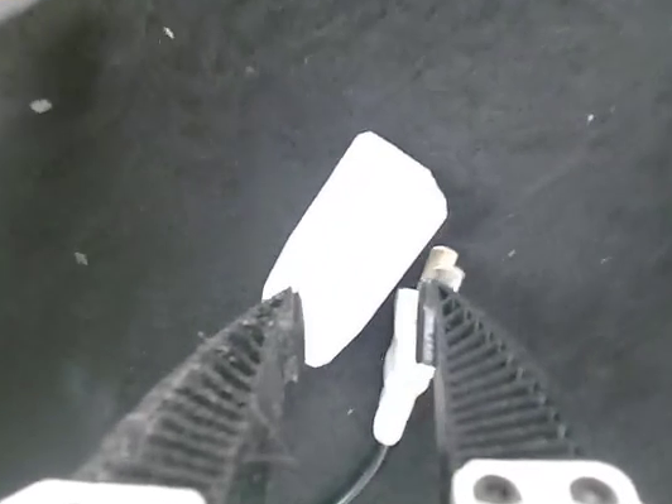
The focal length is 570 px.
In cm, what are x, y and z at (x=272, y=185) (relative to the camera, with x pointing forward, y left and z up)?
(14.3, 1.6, 1.7)

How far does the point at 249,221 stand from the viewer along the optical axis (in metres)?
0.14

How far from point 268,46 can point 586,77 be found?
78 millimetres

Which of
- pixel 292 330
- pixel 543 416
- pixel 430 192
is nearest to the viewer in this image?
pixel 543 416

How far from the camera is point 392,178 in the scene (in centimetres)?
13.7

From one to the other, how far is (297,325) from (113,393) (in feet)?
0.21

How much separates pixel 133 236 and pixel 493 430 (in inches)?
3.92

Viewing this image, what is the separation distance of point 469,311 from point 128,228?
86 millimetres

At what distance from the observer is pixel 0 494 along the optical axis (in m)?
0.16

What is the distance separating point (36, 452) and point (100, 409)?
0.02 metres

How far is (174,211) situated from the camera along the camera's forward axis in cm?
14.4

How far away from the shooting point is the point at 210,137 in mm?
140

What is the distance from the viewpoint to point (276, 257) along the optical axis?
148mm

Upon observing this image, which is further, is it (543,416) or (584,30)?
(584,30)

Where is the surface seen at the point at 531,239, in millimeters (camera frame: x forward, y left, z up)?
(148, -51, 3)

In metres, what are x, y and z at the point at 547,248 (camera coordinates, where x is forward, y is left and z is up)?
(0.148, -0.055, 0.001)

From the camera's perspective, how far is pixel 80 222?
0.474 feet

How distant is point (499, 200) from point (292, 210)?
53 millimetres

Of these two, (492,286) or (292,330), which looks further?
(492,286)

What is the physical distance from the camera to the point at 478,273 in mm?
149

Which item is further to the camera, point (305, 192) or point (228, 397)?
point (305, 192)

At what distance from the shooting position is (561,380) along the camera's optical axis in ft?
0.51

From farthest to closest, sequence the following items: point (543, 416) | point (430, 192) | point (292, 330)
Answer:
1. point (430, 192)
2. point (292, 330)
3. point (543, 416)
